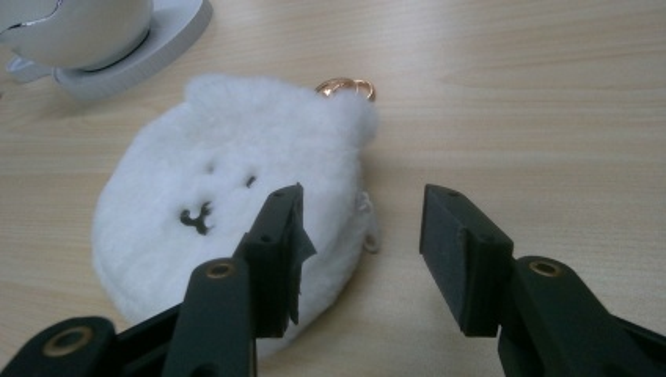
Pixel x=308, y=63 and pixel x=625, y=55: which is further from the camera?
a) pixel x=308, y=63
b) pixel x=625, y=55

a)

distance camera pixel x=486, y=95
a) 37.9 centimeters
b) 8.8 centimeters
c) 18.3 centimeters
d) 78.5 centimeters

c)

In terms of depth, which comes first from the camera: pixel x=459, y=352 or pixel x=101, y=142?
a) pixel x=101, y=142
b) pixel x=459, y=352

b)

Report the depth value at pixel x=269, y=186.
a) 14.5 centimeters
b) 31.6 centimeters
c) 6.7 centimeters
d) 68.9 centimeters

a)

how far away is pixel x=647, y=198 from the camera in this shot
a) 1.5 centimeters
b) 6.3 centimeters
c) 3.0 centimeters
d) 13.2 centimeters

d)

Please give distance of pixel x=486, y=95 from pixel x=625, y=55.
a) 19.5 centimeters
b) 11.7 centimeters
c) 7.0 centimeters
d) 4.2 centimeters

c)

